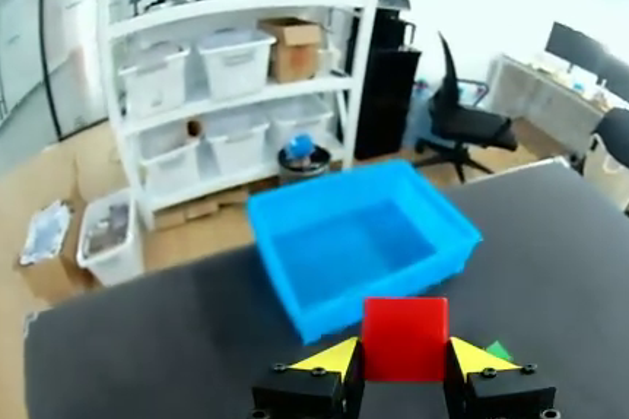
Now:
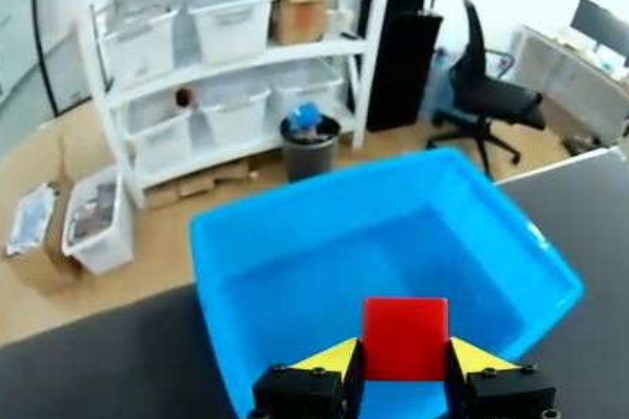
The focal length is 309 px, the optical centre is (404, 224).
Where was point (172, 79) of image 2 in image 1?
[184, 111]
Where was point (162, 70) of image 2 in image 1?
[175, 103]
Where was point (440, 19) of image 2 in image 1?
[418, 54]
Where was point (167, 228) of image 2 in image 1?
[174, 247]
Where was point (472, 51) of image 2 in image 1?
[447, 82]
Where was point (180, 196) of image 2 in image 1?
[187, 218]
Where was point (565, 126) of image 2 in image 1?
[543, 146]
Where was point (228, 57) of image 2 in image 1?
[233, 94]
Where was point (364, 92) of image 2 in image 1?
[351, 124]
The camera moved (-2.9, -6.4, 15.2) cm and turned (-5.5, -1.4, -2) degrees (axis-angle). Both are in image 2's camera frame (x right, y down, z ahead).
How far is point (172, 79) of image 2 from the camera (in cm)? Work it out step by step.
Match in image 1: (184, 111)
Lens distortion: too large to triangulate
Depth by eye ≈ 74.1 cm
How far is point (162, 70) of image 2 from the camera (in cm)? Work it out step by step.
Match in image 1: (175, 103)
Lens distortion: too large to triangulate
Depth by eye ≈ 70.5 cm
